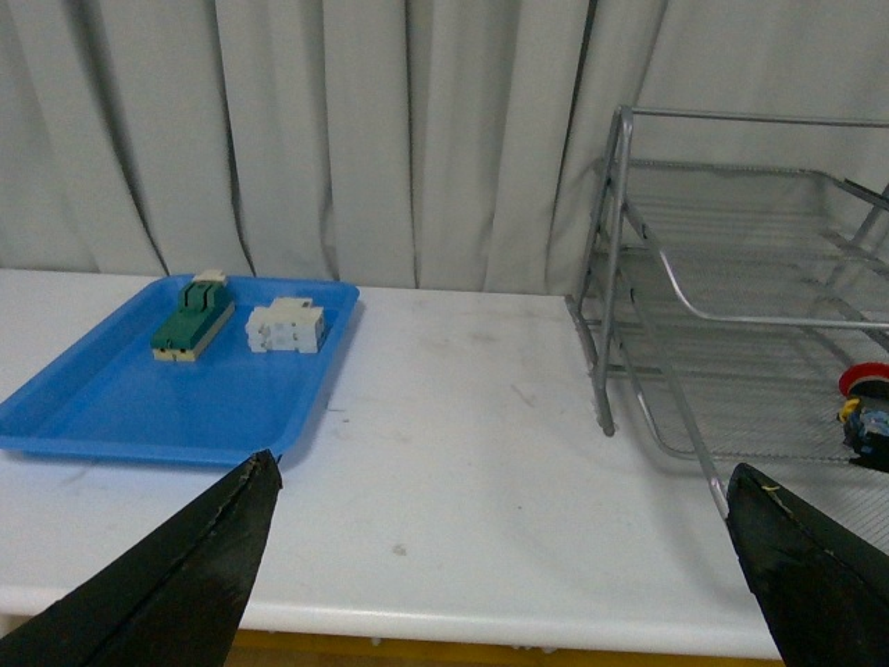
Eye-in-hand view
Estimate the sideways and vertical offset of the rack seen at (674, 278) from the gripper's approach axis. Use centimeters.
right: 14.9 centimeters / down: 8.2 centimeters
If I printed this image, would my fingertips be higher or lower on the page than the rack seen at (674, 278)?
lower
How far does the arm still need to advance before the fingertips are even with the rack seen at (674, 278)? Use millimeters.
about 270 millimeters
